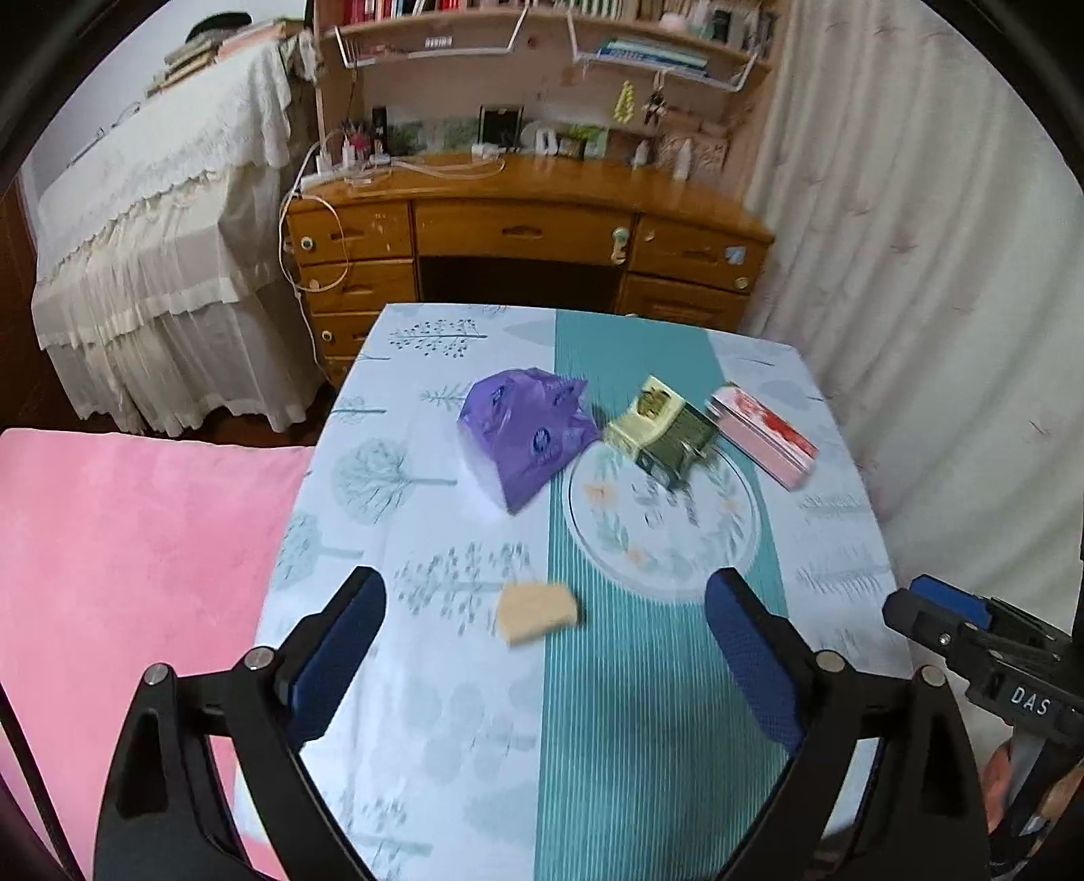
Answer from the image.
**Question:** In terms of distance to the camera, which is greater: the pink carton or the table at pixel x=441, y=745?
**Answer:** the pink carton

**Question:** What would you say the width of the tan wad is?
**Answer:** around 6.2 cm

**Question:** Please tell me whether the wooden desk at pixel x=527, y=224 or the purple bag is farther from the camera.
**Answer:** the wooden desk

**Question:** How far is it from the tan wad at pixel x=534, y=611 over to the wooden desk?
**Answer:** around 81.0 cm

